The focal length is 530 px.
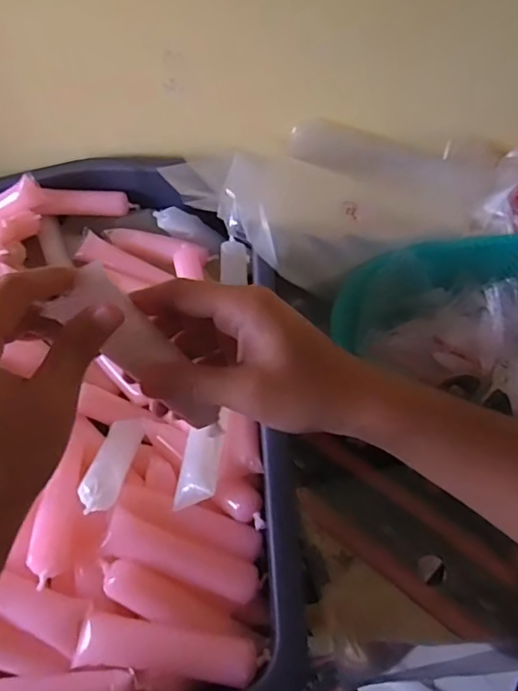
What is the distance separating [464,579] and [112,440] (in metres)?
0.323

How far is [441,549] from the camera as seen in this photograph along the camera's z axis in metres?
0.470

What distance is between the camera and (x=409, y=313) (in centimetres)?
56.4

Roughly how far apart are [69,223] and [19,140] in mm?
103

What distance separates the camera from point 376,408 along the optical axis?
0.905ft

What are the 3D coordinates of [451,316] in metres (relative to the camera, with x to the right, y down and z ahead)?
(0.202, -0.030, 0.552)

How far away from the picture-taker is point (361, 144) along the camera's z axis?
52.6 centimetres

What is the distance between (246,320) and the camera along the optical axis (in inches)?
10.27

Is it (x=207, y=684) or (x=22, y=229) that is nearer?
(x=207, y=684)

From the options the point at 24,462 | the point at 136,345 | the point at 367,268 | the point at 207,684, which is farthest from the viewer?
the point at 367,268

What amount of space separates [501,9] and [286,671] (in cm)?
70.5

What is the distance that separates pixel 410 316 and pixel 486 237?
0.110 meters

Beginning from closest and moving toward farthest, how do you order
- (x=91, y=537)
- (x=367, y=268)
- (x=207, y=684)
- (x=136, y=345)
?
(x=136, y=345) < (x=207, y=684) < (x=91, y=537) < (x=367, y=268)

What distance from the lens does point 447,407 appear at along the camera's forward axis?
29.5cm

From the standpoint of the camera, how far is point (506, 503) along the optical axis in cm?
29.8

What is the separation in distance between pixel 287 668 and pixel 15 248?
0.450 m

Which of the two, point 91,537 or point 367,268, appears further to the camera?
point 367,268

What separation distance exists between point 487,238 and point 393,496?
27.8 cm

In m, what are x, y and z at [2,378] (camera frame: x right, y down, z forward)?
(-0.112, 0.014, 0.231)

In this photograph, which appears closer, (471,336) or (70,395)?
(70,395)

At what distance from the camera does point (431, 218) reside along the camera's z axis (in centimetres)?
52.8

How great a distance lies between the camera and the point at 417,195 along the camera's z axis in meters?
0.521

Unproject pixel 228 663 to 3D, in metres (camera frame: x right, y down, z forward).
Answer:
(-0.018, 0.189, 0.314)
